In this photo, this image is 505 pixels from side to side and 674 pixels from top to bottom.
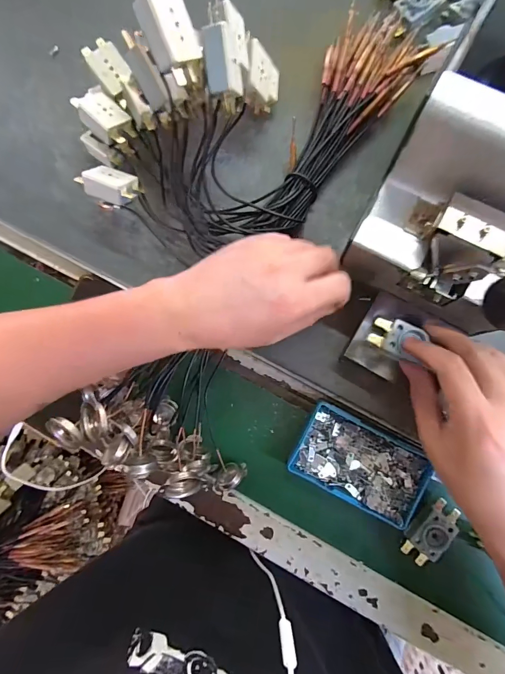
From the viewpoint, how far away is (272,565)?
33.6cm

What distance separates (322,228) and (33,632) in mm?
362

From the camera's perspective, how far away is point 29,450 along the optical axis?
64.6cm

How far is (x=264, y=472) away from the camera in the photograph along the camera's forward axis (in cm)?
35.6

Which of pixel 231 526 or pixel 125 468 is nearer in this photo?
pixel 125 468

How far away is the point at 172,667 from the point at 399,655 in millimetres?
692

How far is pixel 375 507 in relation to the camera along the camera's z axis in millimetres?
325

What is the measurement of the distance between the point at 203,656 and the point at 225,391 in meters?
0.201

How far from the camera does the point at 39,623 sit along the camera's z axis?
206 millimetres

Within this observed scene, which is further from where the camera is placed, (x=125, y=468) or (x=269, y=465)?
(x=269, y=465)

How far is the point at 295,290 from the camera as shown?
0.247 meters

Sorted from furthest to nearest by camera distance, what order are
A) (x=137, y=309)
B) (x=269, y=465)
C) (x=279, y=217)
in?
(x=269, y=465) > (x=279, y=217) > (x=137, y=309)

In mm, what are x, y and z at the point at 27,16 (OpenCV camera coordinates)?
(-249, -354, 398)

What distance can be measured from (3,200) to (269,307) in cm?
32.0

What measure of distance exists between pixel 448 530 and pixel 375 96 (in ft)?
1.273

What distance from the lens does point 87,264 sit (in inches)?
14.54

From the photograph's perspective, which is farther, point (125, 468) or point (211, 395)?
point (211, 395)

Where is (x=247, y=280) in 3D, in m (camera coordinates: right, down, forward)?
(-0.003, -0.040, 0.251)

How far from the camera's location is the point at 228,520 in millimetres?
349

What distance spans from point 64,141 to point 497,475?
487 mm

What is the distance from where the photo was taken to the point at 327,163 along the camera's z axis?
1.070ft

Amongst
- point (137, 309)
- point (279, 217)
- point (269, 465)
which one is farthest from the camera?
point (269, 465)

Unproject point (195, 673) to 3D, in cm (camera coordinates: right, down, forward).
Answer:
(-3.5, 20.5, 22.0)
